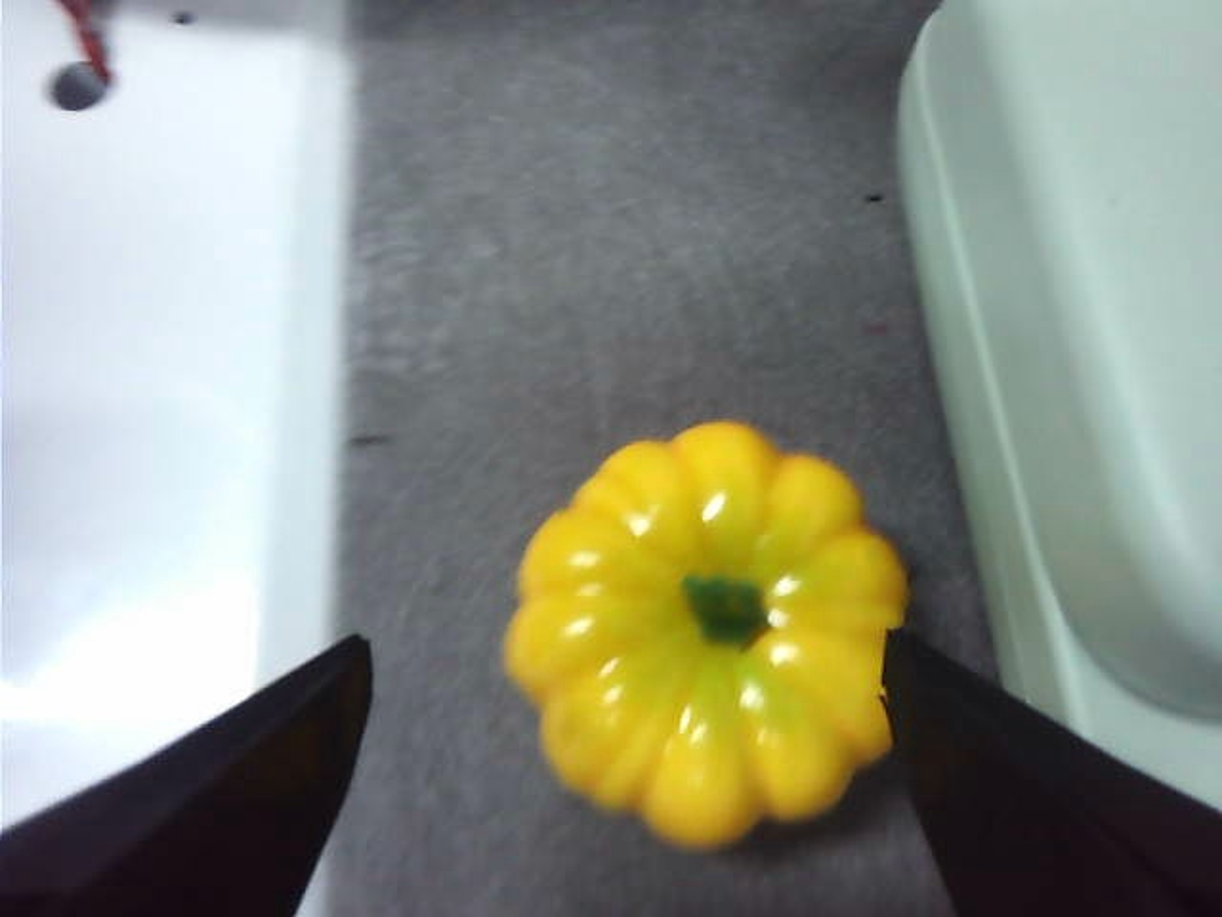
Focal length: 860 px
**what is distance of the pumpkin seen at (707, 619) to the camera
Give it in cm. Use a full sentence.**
From the viewpoint of this photo, the pumpkin seen at (707, 619) is 15.6 cm away.

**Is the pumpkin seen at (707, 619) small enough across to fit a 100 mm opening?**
yes

